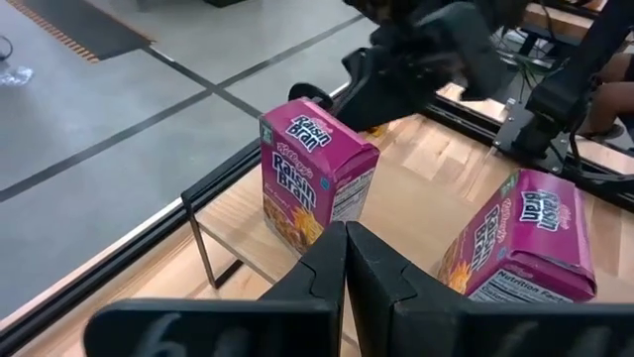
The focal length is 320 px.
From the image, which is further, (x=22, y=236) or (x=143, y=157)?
(x=143, y=157)

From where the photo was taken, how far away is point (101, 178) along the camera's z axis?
1610 millimetres

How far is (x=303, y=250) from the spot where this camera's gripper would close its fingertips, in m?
0.155

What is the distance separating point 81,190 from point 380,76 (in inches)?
69.91

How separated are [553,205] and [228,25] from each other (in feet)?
10.979

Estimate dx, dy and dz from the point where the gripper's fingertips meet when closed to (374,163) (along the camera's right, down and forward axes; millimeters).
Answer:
(26, -31, 98)

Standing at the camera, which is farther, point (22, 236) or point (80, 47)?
point (80, 47)

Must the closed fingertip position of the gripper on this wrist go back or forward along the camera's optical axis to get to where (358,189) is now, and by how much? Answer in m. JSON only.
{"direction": "forward", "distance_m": 0.102}

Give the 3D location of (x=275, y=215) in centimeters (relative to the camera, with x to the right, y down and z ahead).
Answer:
(-3.5, 2.8, 26.0)

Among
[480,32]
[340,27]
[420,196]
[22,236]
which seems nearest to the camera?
[480,32]

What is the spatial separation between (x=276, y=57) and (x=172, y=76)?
0.848 m

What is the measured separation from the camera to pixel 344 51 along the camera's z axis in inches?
113.99

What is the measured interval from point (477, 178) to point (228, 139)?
1587 mm

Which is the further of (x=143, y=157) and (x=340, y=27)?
(x=340, y=27)

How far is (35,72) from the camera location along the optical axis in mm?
2162

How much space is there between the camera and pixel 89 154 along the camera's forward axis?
1.715 m

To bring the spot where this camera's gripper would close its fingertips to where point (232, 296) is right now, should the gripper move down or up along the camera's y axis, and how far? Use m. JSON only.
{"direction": "down", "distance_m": 0.125}

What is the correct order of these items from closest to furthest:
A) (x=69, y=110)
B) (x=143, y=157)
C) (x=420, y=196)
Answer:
1. (x=420, y=196)
2. (x=143, y=157)
3. (x=69, y=110)

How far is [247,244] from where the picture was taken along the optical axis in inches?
11.23

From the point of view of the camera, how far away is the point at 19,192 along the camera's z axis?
1.499 metres

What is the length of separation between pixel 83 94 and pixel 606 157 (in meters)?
2.608

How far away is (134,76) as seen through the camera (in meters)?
2.272

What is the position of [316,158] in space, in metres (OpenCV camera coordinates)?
(-0.001, -0.013, 0.187)

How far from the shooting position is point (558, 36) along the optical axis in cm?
135.6

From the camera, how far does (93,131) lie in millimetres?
1841

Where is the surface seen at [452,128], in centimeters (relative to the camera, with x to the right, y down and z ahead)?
(28.8, -11.4, 69.1)

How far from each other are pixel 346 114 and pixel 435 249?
0.504 feet
